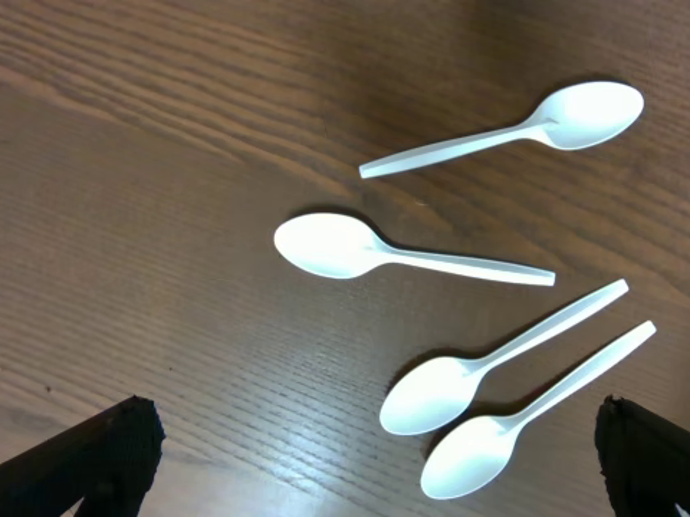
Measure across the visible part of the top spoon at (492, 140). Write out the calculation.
True span ≈ 16.9 cm
Edge pixels: (365, 177), (643, 98)
Apparent span = √((643 − 365)² + (177 − 98)²) = 289 px
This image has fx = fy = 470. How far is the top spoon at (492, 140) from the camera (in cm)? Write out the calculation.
Depth = focal length × true span / apparent span = 470 × 16.9 / 289 = 27.5 cm
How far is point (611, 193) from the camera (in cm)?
28.3
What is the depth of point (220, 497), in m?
0.288
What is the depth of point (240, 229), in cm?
28.9
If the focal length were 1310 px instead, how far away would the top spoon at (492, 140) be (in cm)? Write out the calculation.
Depth = focal length × true span / apparent span = 1310 × 16.9 / 289 = 76.6 cm
